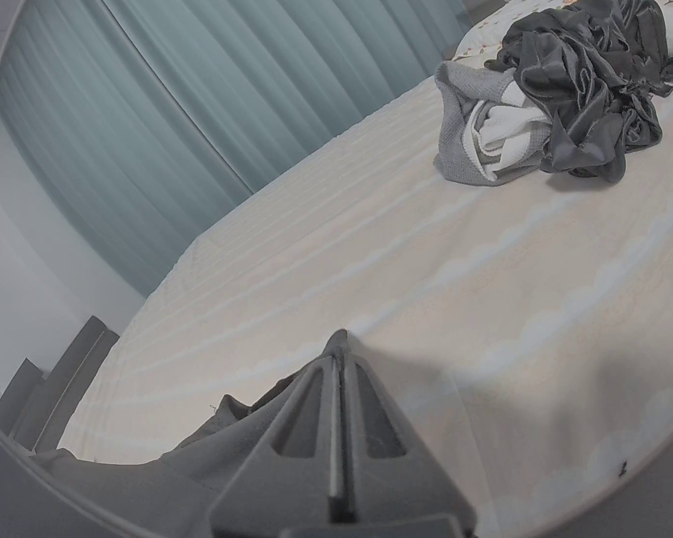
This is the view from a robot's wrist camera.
### Seen from the camera, which is farther off, the spot at pixel (402, 218) or the spot at pixel (350, 188)? Reply in plain English.
The spot at pixel (350, 188), by depth.

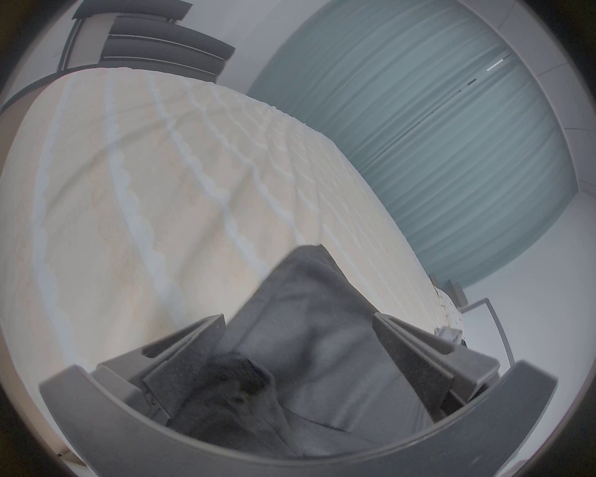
### Seen from the camera, which is farther off, the spot at pixel (428, 198) or the spot at pixel (195, 125)? Reply in plain English.
The spot at pixel (428, 198), by depth.

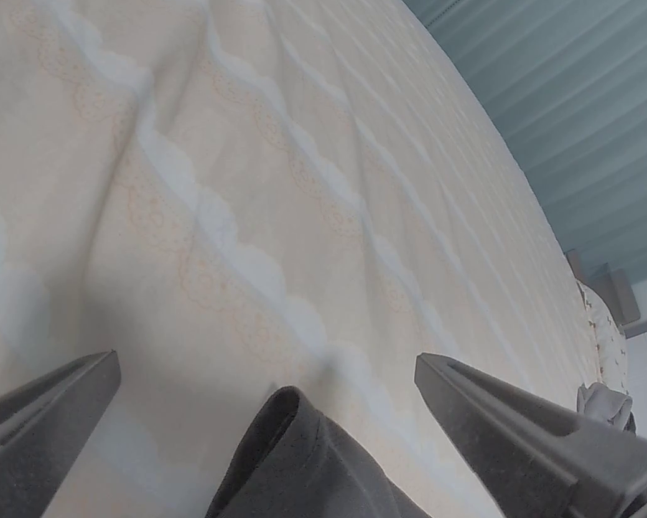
### Seen from the camera, which is farther off, the spot at pixel (44, 228) or the spot at pixel (374, 346)? Reply in plain English.
The spot at pixel (374, 346), by depth.

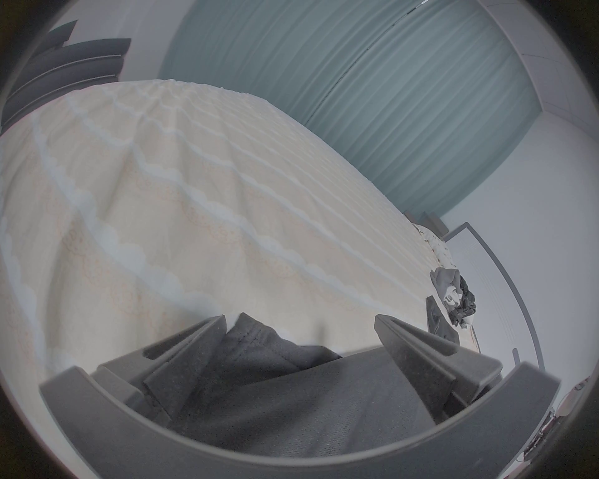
### Seen from the camera, which is farther off, the spot at pixel (429, 153) or the spot at pixel (235, 171)? Reply in plain English.
The spot at pixel (429, 153), by depth.

